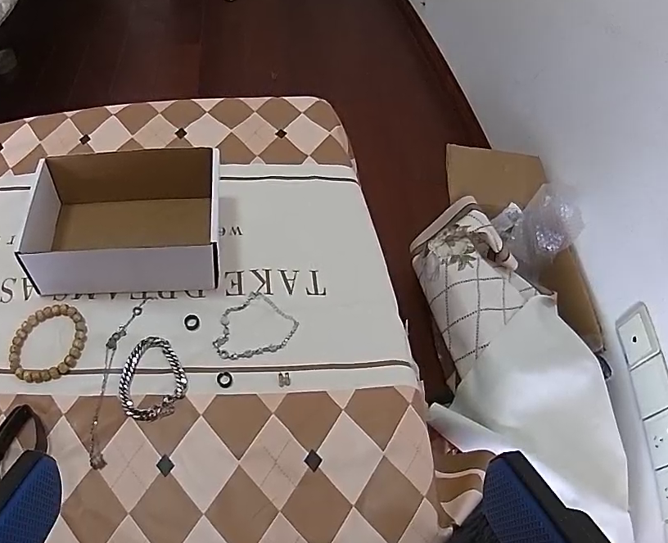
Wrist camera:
1. Is the spot at pixel (240, 184) nearer than 100 cm to the camera or not?
yes
2. is the spot at pixel (525, 61) nearer to camera compared to the spot at pixel (406, 190)
yes
3. From where this photo was taken, how far away is the spot at pixel (575, 158)? I need it in centimetres.
92.7 cm
4. How far is the spot at pixel (539, 272) from where the picture was taken? I need it in centimetres.
97.0 cm
5. Tell me the distance from the viewpoint to the spot at pixel (230, 284). I need it in centimetres.
47.6 cm
